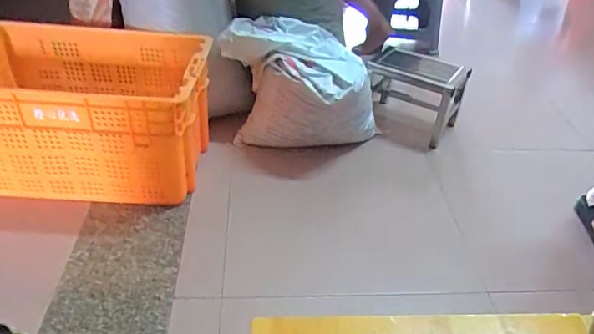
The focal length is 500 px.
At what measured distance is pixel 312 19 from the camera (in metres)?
1.645

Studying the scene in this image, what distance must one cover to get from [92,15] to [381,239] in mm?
1233

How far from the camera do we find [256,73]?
1507 mm

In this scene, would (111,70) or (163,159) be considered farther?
(111,70)

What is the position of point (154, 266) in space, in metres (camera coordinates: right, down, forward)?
(-0.322, 0.228, 1.134)

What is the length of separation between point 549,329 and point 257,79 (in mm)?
1199

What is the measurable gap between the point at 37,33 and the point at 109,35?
186 millimetres

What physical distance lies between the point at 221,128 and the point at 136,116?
1.646 feet

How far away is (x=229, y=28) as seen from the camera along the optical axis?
143.8 cm

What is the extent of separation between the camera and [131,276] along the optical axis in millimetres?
1118

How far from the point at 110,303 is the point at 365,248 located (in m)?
1.102

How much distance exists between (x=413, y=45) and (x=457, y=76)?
2.802 ft

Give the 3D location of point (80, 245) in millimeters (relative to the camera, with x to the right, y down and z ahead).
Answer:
(-508, 186, 1193)

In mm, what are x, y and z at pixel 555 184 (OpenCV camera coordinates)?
(927, 62, 1746)

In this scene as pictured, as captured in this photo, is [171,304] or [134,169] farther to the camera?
[134,169]

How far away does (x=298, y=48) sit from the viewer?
1503mm

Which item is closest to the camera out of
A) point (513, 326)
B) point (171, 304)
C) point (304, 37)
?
point (513, 326)

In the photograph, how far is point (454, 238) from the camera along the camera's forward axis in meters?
1.863

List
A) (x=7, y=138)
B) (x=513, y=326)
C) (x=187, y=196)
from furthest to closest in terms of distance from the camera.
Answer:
(x=187, y=196), (x=7, y=138), (x=513, y=326)

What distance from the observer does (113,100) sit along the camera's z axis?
1.121 m

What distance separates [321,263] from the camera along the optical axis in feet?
6.601

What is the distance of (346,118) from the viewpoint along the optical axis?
149.2 cm

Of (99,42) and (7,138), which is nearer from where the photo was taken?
(7,138)
